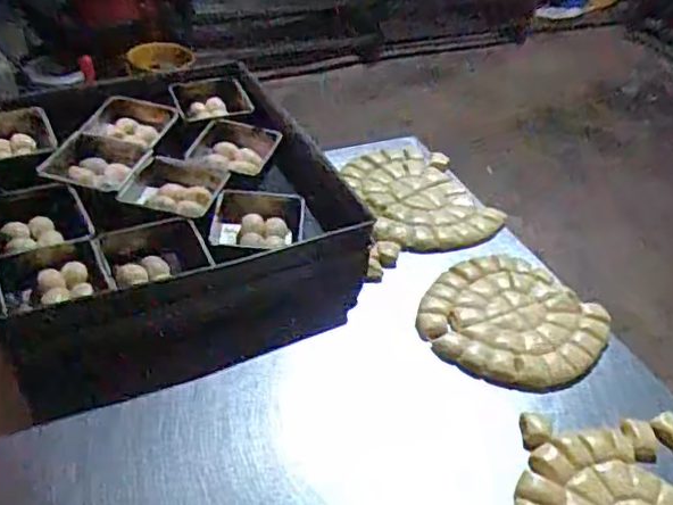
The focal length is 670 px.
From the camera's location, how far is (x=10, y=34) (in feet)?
7.696

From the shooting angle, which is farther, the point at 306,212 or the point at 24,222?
the point at 306,212

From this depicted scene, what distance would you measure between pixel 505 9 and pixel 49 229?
716mm

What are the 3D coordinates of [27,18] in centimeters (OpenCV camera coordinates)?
(-108.4, -82.1, 232.4)

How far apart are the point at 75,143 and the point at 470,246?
22.52 inches

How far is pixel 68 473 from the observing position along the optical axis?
2.133ft

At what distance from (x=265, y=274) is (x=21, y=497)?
0.339 metres

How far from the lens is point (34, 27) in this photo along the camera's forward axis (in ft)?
7.584

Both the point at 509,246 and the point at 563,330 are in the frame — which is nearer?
the point at 563,330

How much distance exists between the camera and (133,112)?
3.400 feet

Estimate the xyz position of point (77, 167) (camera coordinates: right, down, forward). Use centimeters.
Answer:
(-35.1, -11.5, 89.9)

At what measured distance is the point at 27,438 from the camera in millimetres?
674

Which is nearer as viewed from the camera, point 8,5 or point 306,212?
point 306,212

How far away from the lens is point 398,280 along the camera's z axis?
0.897 metres

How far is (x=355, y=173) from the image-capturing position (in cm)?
106.8

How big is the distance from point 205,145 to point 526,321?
51.1 cm

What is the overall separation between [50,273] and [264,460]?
0.323 m

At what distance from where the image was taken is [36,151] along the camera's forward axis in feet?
2.998

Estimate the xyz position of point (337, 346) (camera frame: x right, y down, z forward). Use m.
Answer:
(0.001, 0.114, 0.820)

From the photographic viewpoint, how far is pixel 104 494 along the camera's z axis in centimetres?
64.1

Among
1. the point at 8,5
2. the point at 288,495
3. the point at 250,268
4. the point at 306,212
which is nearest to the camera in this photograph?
the point at 288,495

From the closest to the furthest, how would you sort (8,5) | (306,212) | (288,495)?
(288,495) < (306,212) < (8,5)

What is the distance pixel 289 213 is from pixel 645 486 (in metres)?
0.512
